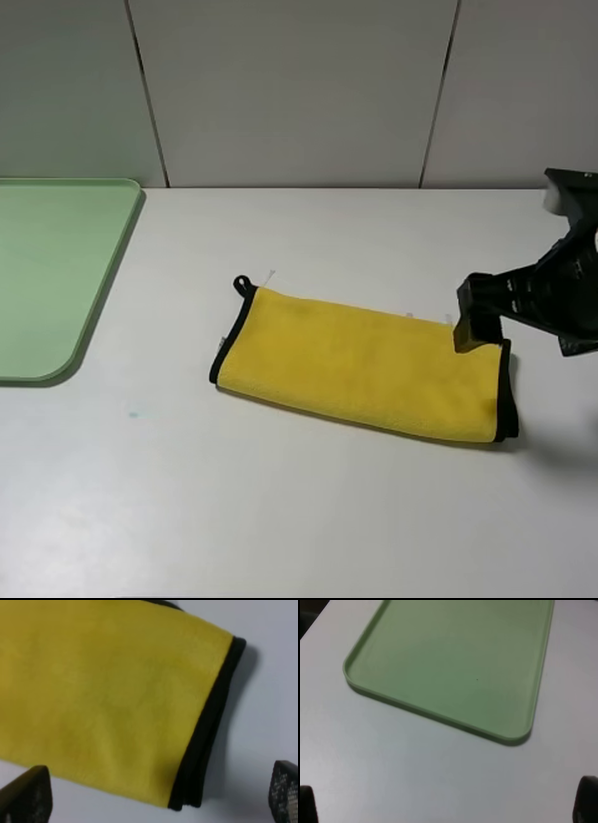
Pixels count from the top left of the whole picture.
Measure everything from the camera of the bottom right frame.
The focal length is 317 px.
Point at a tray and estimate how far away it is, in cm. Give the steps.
Position in the image: (457, 658)
Edge pixels: (358, 641), (541, 674)
Apparent size = sqrt((541 - 358)**2 + (674 - 641)**2) = 186 px
True size ~ 26.2 cm
Distance from the camera = focal length * true size / apparent size = 317 * 26.2 / 186 = 44.7 cm
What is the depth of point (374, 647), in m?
0.452
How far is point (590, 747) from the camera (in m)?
0.414
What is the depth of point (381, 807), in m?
0.344
